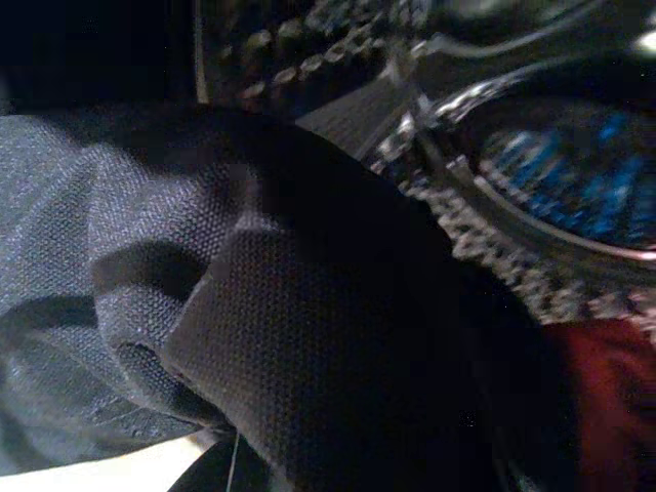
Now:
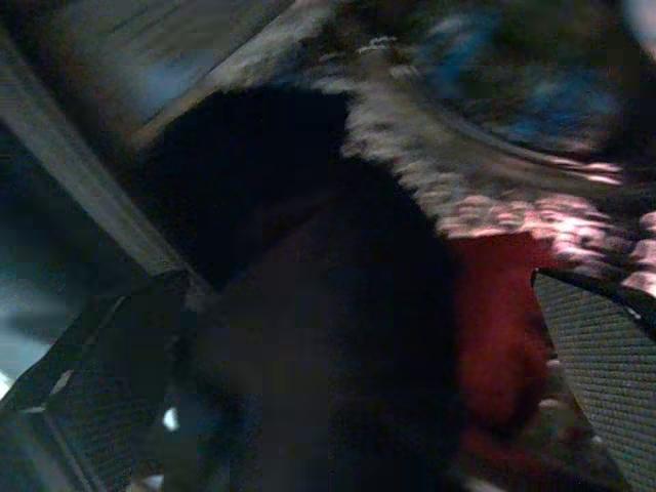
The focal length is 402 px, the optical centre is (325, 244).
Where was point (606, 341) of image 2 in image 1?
on the gripper
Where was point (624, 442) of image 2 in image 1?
on the gripper
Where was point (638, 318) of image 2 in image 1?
on the gripper
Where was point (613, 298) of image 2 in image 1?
on the gripper
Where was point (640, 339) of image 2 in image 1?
on the gripper
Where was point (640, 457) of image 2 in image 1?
on the gripper
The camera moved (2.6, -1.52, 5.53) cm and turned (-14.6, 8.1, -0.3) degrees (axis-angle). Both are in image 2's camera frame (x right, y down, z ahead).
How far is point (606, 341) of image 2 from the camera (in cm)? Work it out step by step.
Same point in image 1: it moves with the camera, so can't triangulate
Depth by eye ≈ 7.4 cm
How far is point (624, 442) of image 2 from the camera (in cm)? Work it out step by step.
Same point in image 1: it moves with the camera, so can't triangulate
Depth by eye ≈ 7.3 cm
